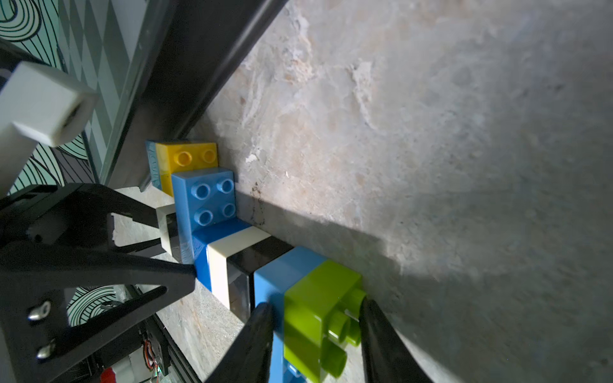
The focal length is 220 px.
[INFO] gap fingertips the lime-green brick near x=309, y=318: 1.2 cm
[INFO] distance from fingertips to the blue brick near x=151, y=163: 15.2 cm
